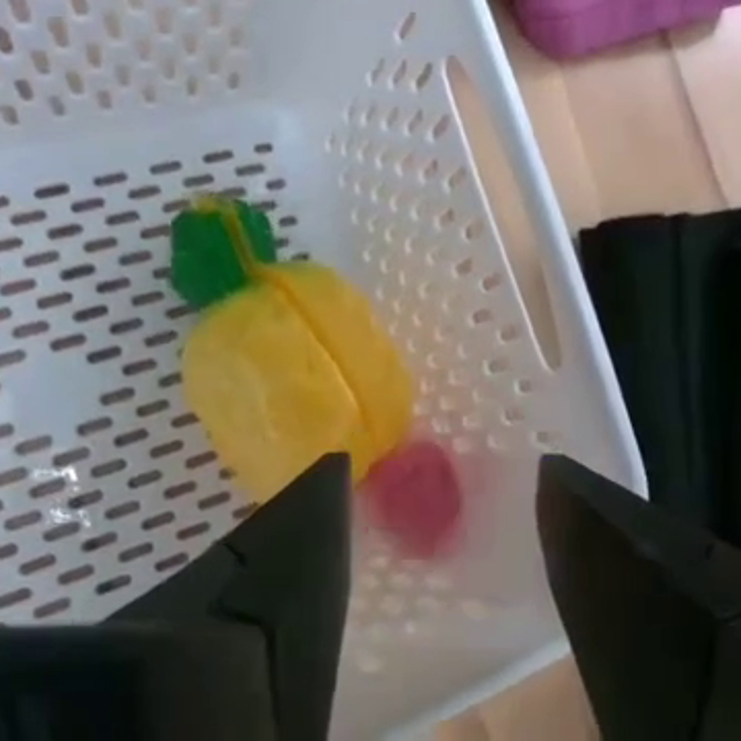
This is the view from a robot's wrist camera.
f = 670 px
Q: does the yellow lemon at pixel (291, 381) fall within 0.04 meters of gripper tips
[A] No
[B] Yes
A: [A] No
